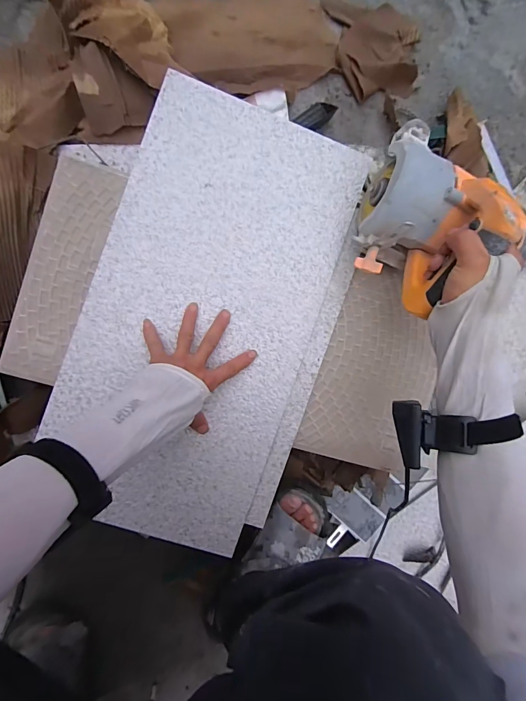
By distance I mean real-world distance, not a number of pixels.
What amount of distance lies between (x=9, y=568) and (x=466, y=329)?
423 millimetres

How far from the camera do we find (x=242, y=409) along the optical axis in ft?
1.645

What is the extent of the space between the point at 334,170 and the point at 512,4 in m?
0.566

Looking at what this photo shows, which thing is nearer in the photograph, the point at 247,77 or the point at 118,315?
the point at 118,315

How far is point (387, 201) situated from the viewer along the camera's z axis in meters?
0.417

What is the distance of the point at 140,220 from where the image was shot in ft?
1.570

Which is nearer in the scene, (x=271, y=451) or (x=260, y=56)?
(x=271, y=451)

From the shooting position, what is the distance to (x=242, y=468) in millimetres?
504

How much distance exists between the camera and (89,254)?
1.588 feet

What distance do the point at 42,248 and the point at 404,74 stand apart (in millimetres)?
669

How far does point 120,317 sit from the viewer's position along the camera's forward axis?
1.575 ft

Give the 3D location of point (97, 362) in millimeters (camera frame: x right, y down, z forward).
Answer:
(-225, 17, 480)

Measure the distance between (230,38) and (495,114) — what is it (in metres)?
0.529

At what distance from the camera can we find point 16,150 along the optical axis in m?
0.487

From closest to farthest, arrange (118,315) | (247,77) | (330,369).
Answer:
(118,315) < (330,369) < (247,77)

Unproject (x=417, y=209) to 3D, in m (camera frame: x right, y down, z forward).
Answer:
(0.182, -0.167, 0.415)

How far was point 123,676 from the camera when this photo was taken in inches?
23.43

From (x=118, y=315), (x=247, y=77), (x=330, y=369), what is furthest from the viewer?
(x=247, y=77)

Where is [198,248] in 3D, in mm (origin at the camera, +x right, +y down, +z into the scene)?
(-89, -142, 489)

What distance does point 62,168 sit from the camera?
47.9 cm

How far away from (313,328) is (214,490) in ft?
0.897

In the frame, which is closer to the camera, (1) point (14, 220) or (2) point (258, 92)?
(1) point (14, 220)

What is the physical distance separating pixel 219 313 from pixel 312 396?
0.187m
